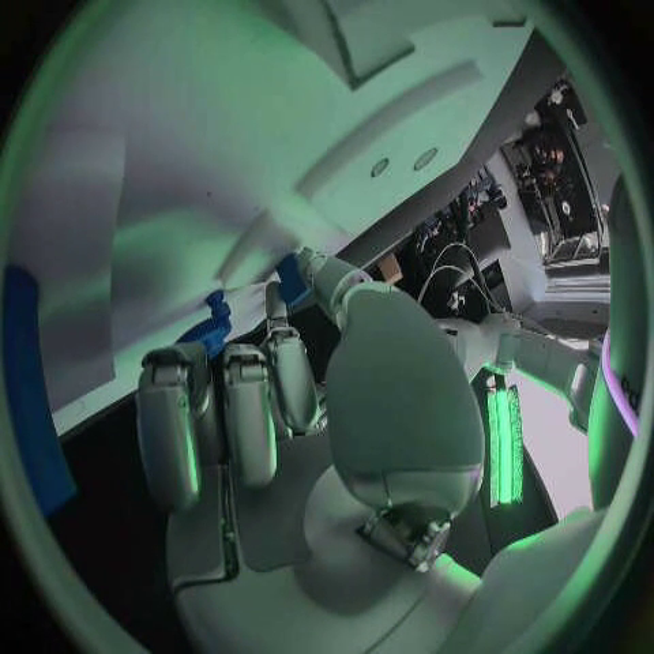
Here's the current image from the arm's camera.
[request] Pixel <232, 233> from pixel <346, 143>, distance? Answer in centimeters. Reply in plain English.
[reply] The Euclidean distance from pixel <232, 233> to pixel <346, 143> measures 6.3 cm.
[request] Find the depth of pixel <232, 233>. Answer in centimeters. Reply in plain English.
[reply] Pixel <232, 233> appears at a camera distance of 7.9 cm.
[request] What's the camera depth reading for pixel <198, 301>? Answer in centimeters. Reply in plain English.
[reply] The picture puts pixel <198, 301> at a depth of 11.0 cm.
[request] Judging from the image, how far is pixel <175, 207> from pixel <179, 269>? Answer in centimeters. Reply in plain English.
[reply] In the real scene, pixel <175, 207> and pixel <179, 269> are separated by 3.2 cm, point to point.
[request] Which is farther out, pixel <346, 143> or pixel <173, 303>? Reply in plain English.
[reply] Looking at pixel <346, 143> and pixel <173, 303>, the one further back is pixel <173, 303>.
